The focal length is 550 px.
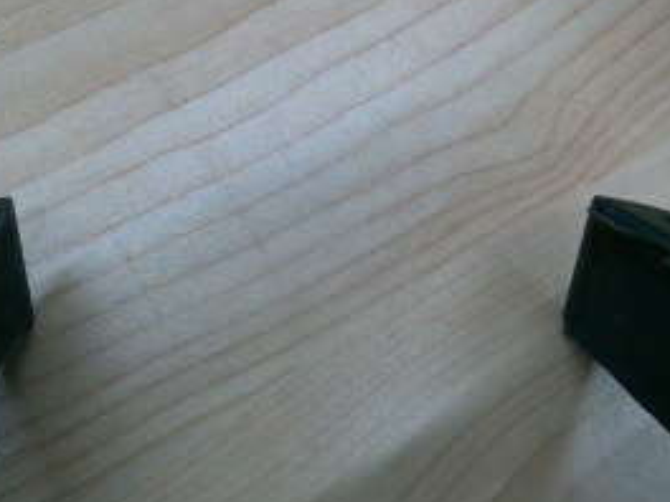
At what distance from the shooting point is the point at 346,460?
0.09 meters

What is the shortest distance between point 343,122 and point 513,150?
0.111 ft

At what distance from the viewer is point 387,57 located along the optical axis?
11.8cm

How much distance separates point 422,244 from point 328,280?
0.02 meters

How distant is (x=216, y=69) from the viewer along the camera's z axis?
4.41 inches

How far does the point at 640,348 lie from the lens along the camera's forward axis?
0.08 metres

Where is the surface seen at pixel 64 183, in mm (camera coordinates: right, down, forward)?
(-51, -13, 98)

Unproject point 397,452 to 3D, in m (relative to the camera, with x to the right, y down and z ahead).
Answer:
(0.009, 0.032, 0.091)

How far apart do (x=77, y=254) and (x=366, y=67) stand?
7.0 cm

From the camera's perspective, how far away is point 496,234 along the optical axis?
10.7 centimetres

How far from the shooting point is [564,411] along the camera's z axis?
0.317ft

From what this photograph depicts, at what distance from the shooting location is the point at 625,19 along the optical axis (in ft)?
0.43

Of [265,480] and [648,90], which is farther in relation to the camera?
[648,90]

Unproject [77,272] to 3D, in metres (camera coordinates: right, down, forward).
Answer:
(-0.046, 0.004, 0.093)

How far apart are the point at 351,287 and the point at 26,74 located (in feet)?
0.26

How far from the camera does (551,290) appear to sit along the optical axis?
4.11 inches

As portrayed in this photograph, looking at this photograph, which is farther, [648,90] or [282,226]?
[648,90]

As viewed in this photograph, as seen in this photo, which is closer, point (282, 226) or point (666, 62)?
point (282, 226)

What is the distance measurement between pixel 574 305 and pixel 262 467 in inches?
2.25

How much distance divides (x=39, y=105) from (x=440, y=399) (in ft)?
0.31

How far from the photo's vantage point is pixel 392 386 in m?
0.09
